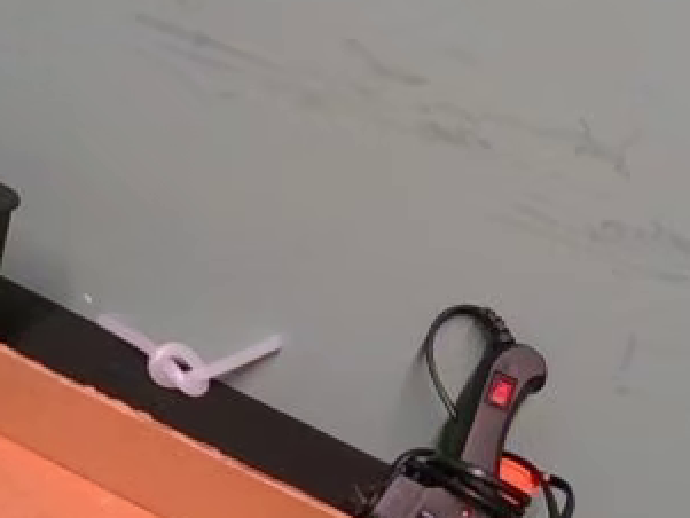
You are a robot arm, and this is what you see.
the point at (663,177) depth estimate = 14.2 inches
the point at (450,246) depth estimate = 15.7 inches
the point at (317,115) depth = 15.9 inches
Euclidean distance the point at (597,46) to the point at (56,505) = 10.8 inches
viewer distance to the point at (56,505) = 13.5 inches
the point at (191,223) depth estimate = 17.3 inches
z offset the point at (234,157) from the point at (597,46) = 2.5 inches
